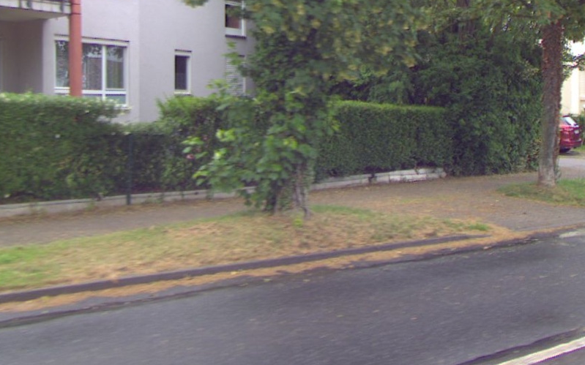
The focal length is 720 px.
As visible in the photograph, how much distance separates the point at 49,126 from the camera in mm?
10502

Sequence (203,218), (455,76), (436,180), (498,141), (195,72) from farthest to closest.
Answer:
(195,72) → (498,141) → (455,76) → (436,180) → (203,218)

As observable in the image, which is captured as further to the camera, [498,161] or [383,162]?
[498,161]

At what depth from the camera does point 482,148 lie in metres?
19.1

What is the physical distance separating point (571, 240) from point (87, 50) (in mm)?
11867

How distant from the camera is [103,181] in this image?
11437mm

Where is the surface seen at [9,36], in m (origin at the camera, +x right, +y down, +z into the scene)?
(-6.54, -3.22, 16.00)

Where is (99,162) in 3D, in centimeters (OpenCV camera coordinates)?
(-311, -31, 1139)

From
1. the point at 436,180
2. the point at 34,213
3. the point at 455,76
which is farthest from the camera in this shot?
the point at 455,76

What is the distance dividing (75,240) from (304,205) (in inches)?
121

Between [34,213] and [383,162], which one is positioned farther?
[383,162]

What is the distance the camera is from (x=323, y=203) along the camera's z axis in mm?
10537

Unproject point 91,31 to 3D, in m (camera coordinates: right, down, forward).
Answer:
(-4.79, -3.46, 16.70)

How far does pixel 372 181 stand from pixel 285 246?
22.6 ft

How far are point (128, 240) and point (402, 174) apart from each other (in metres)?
10.00

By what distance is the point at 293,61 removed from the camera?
9073 mm

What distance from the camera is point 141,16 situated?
1911cm

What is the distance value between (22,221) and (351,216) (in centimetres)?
436

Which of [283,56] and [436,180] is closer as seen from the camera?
[283,56]

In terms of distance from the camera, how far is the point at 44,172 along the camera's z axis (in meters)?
10.6

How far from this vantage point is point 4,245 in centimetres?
752

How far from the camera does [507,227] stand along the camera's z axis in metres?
10.8

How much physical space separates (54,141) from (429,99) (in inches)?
412
